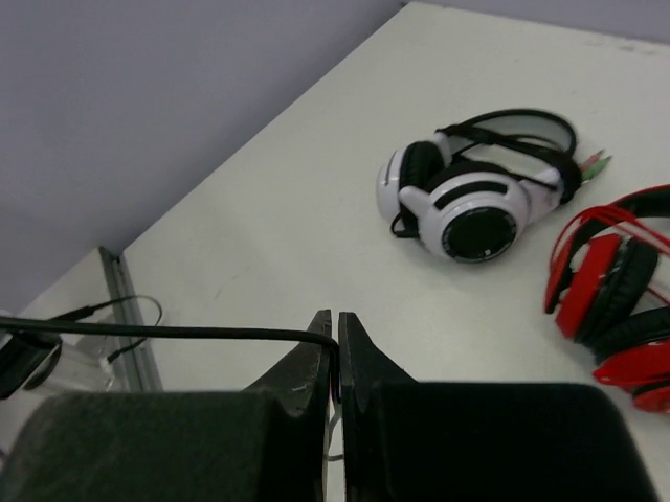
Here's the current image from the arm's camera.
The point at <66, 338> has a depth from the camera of 59.4 cm.
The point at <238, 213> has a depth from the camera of 62.5 cm.
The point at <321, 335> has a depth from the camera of 11.8 cm.
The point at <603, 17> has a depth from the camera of 48.8 cm.
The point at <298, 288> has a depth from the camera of 49.0 cm.
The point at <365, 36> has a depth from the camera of 78.1 cm.
